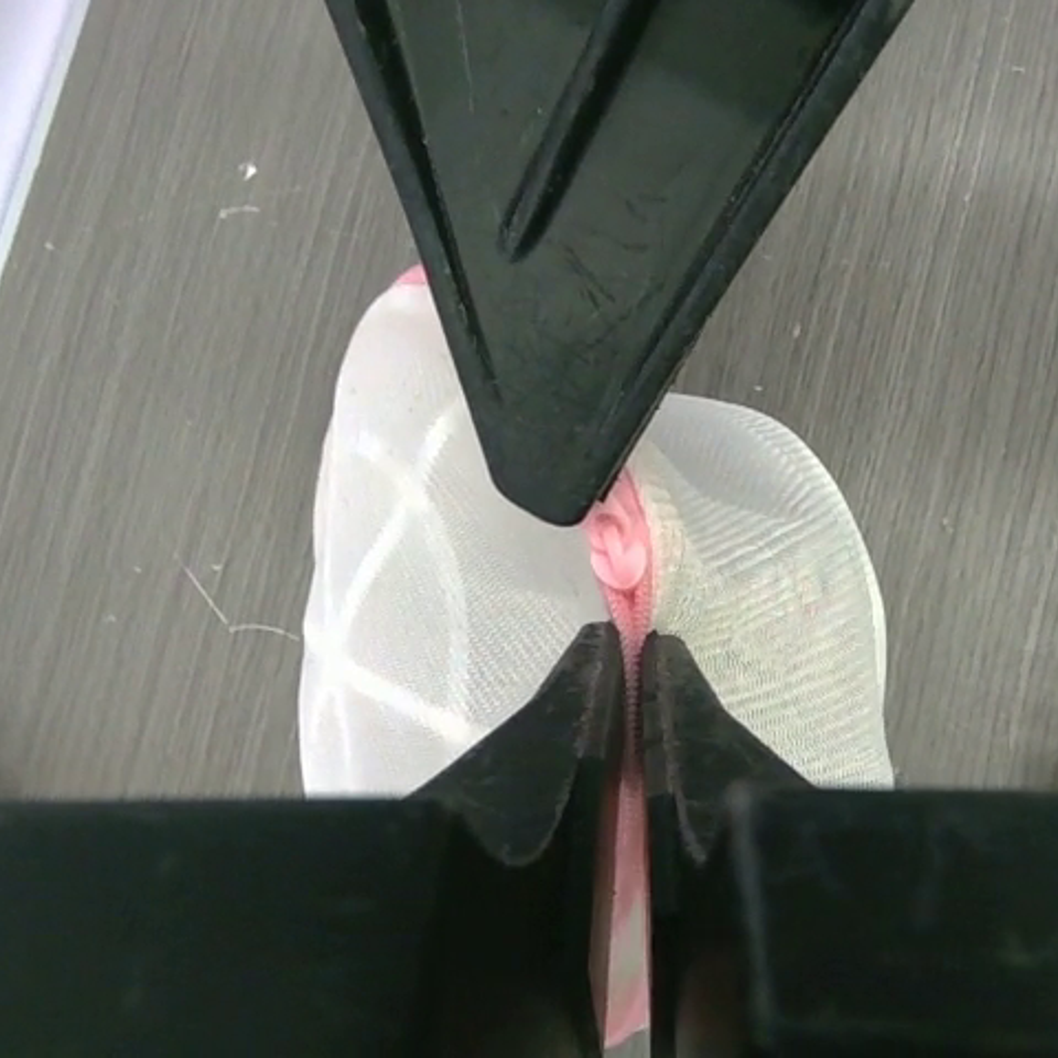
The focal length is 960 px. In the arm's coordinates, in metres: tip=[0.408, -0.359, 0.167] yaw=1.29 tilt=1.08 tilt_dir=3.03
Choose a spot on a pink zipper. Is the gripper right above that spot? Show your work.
Pink zipper: at (613, 523)
Where the gripper would land: (775, 677)
Offset right in the picture: about 0.004 m
Offset up in the picture: about 0.017 m
Picture right, in the arm's axes = (cos(yaw), sin(yaw)) = (cos(1.29), sin(1.29)) = (0.277, 0.961)
Picture up, in the arm's axes = (-sin(yaw), cos(yaw)) = (-0.961, 0.277)
Move = offset right * picture right + offset up * picture up = 0.004 * (0.277, 0.961) + 0.017 * (-0.961, 0.277) = (-0.015, 0.009) m
New position = tip + move = (0.408, -0.359) + (-0.015, 0.009) = (0.393, -0.350) m
Length of the move = sqrt((-0.015)^2 + 0.009^2) = 0.017 m
Lined up (within 0.02 m)? 0.017 < 0.02, so yes
